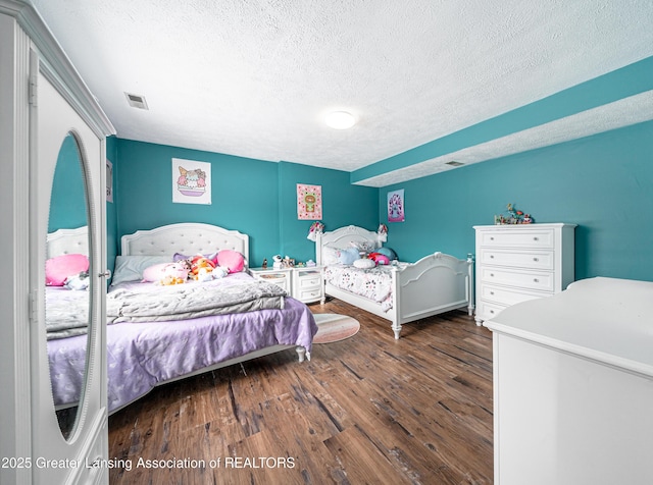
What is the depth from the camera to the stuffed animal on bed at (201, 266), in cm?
305.9
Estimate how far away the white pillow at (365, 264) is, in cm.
384.8
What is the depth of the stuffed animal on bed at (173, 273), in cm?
285.2
